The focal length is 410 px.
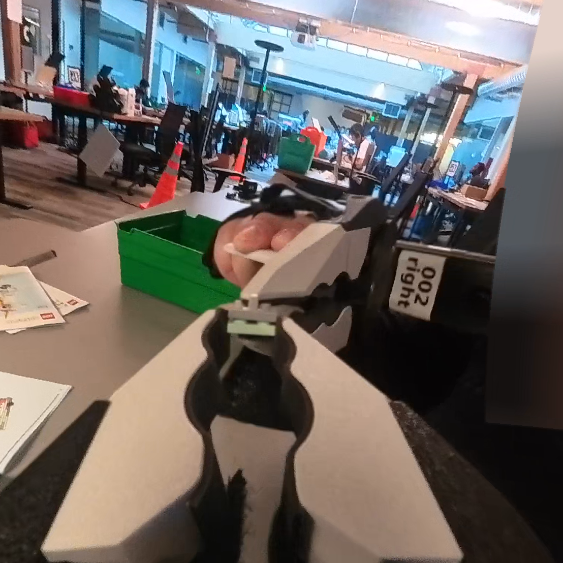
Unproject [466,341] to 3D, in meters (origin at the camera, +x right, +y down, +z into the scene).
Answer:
(0.139, 0.049, 0.321)

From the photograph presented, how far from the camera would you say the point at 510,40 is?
579.3cm

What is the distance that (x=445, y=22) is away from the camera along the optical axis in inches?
230.13

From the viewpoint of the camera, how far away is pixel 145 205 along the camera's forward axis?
14.458 ft

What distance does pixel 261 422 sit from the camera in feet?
1.381

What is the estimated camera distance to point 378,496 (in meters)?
0.068

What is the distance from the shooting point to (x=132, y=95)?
187.08 inches

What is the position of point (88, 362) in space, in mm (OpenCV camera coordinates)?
(-228, 97, 454)

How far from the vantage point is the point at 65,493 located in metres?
0.064

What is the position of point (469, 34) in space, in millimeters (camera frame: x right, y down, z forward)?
(2211, -2856, 5843)

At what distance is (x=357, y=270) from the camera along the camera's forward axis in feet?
0.720

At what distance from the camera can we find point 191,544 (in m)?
0.062
